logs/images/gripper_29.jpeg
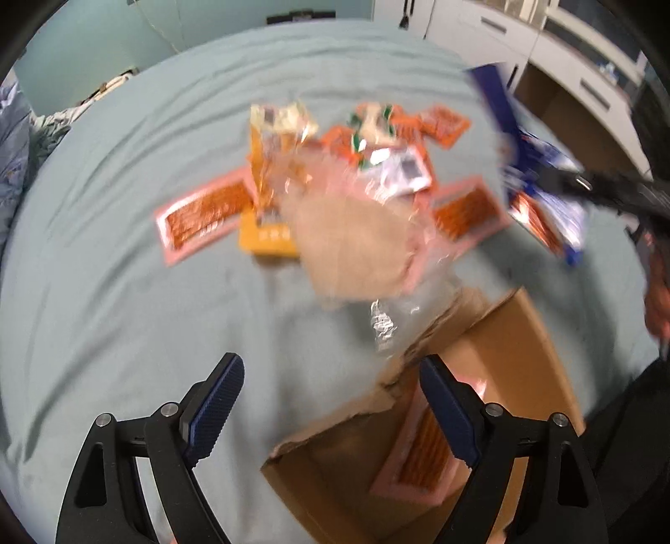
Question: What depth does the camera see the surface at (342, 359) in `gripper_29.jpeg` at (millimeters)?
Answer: 166 millimeters.

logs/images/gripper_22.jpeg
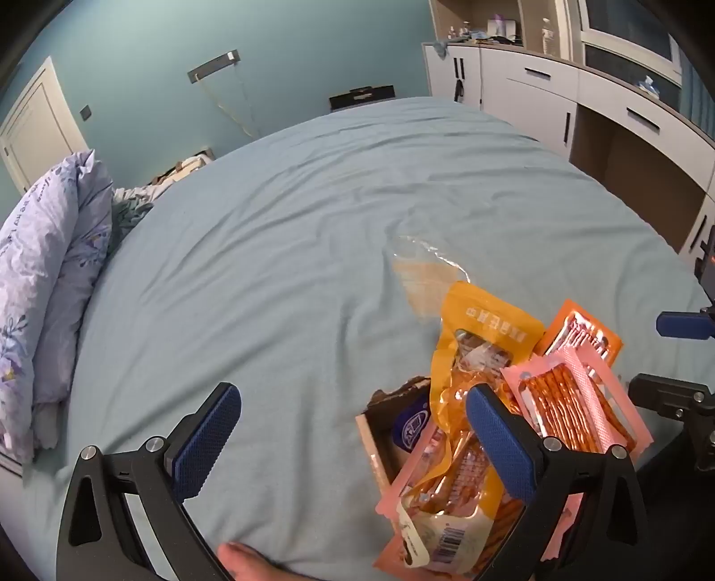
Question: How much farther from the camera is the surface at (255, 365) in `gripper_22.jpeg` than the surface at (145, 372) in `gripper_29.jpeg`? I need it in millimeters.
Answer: 118 millimeters.

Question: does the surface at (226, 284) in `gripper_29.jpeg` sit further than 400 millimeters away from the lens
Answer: No.

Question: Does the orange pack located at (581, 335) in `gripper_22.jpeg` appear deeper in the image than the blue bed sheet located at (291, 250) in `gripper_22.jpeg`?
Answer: No.

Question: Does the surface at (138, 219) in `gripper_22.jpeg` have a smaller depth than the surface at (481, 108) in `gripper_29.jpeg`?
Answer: No.

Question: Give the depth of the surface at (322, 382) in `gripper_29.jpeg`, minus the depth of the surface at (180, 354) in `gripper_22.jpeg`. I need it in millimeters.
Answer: -138 millimeters.

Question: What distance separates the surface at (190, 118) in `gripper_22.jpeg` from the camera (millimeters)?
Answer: 1173 millimeters.

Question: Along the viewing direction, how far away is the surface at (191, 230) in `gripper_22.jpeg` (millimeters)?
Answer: 479 millimeters.

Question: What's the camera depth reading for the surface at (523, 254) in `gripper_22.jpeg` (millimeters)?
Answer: 278 millimeters.

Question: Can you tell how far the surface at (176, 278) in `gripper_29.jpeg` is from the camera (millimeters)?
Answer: 180 millimeters.

